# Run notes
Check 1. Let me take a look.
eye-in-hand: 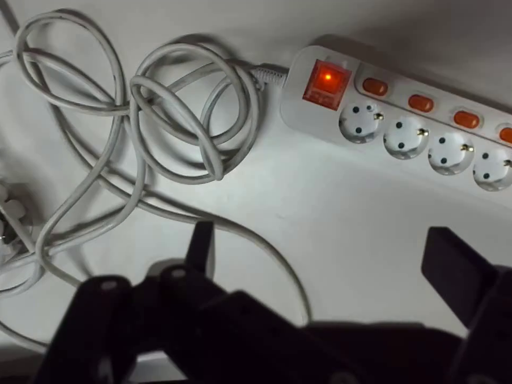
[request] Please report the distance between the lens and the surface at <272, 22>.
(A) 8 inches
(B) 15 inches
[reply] B
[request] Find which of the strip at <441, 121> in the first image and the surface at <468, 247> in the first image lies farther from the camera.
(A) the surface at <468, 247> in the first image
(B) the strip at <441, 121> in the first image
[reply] B
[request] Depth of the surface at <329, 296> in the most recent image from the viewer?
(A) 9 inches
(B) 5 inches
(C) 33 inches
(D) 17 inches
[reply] D
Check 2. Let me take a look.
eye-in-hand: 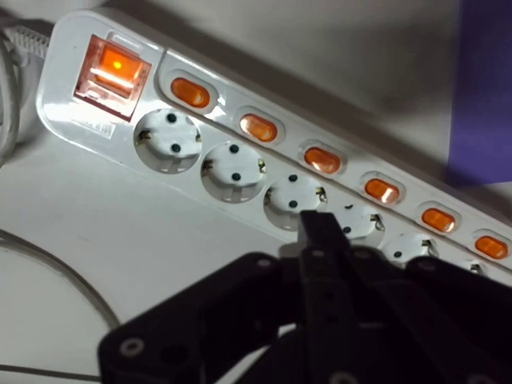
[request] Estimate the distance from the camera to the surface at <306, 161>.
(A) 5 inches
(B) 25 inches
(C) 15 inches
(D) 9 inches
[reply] D
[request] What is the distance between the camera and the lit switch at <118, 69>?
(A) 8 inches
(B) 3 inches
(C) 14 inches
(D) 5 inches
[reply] A
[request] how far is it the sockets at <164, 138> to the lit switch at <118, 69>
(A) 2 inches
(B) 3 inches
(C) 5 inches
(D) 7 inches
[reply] A
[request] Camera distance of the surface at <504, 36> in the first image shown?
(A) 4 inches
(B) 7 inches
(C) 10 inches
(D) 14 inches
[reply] D
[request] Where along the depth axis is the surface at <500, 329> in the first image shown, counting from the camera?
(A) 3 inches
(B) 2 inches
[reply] A
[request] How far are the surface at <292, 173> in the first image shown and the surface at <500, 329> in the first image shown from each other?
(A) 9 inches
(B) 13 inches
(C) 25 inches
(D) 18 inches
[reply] B
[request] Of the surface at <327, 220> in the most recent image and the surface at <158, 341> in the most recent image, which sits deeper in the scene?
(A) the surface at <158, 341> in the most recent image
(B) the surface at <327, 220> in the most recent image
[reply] B
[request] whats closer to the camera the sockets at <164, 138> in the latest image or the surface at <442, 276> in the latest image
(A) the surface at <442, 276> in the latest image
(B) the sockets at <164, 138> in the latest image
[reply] A
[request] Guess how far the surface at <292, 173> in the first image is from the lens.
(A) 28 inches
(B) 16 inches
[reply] B
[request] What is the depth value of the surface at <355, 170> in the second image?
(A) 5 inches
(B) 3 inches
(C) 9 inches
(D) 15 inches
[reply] C
